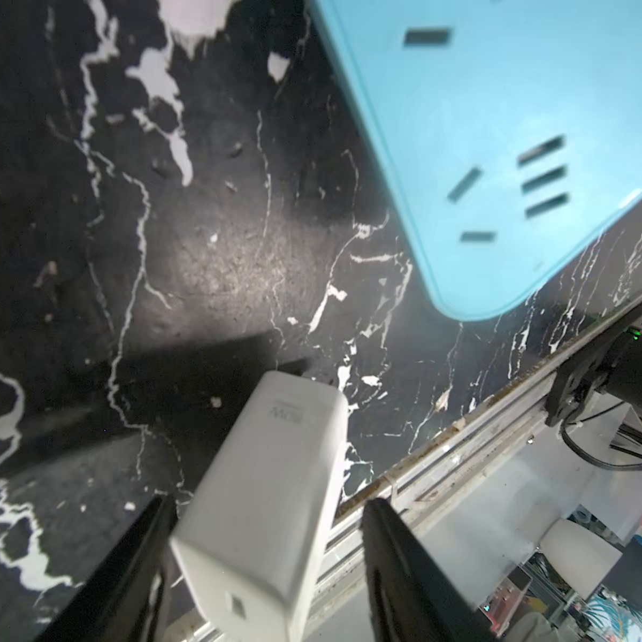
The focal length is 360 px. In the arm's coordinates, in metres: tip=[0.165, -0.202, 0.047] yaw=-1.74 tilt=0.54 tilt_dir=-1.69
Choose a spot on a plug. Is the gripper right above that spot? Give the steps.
Plug: pixel (271, 501)
Spot straight below the gripper: (273, 517)
Gap right in the image ≈ 0.000 m
Gap up in the image ≈ 0.007 m
Image right, in the arm's axes = (cos(yaw), sin(yaw)) = (cos(-1.74), sin(-1.74)) = (-0.168, -0.986)
Image up, in the arm's axes = (-sin(yaw), cos(yaw)) = (0.986, -0.168)
Move = gap right × image right + gap up × image up = 0.000 × (-0.168, -0.986) + 0.007 × (0.986, -0.168) = (0.007, -0.001) m
Goal = tip + move = (0.165, -0.202) + (0.007, -0.001) = (0.172, -0.203) m
Length of the move = √(0.007² + (-0.001)²) = 0.007 m
Lined up (within 0.02 m)? 0.007 < 0.02, so yes
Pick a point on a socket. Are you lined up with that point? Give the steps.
Socket: pixel (521, 139)
Spot straight below the gripper: (273, 517)
Gap right in the image ≈ 0.048 m
Gap up in the image ≈ 0.085 m
Image right, in the arm's axes = (cos(yaw), sin(yaw)) = (cos(-1.74), sin(-1.74)) = (-0.168, -0.986)
Image up, in the arm's axes = (-sin(yaw), cos(yaw)) = (0.986, -0.168)
Move = gap right × image right + gap up × image up = 0.048 × (-0.168, -0.986) + 0.085 × (0.986, -0.168) = (0.076, -0.062) m
Goal = tip + move = (0.165, -0.202) + (0.076, -0.062) = (0.241, -0.264) m
Length of the move = √(0.076² + (-0.062)²) = 0.098 m
Lined up (within 0.02 m)? 0.098 ≥ 0.02, so no
